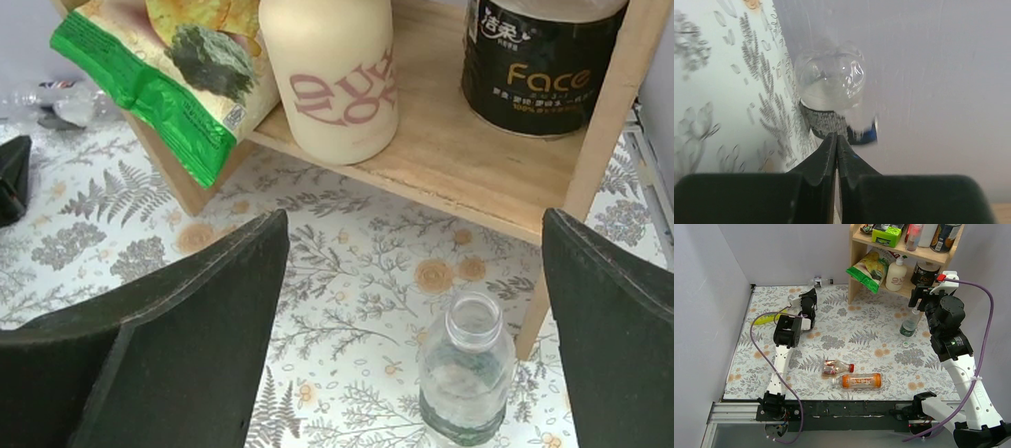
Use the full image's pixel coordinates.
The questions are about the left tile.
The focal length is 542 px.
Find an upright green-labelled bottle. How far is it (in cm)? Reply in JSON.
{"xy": [465, 374], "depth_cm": 31.6}
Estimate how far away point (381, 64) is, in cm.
32.4
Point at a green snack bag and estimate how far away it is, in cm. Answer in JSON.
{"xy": [171, 37], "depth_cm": 36.4}
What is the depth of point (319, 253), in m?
0.574
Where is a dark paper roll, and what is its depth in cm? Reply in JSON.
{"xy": [549, 37], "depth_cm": 32.2}
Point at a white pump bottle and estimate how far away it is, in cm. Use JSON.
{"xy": [326, 51], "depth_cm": 29.7}
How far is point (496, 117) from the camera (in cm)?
38.6
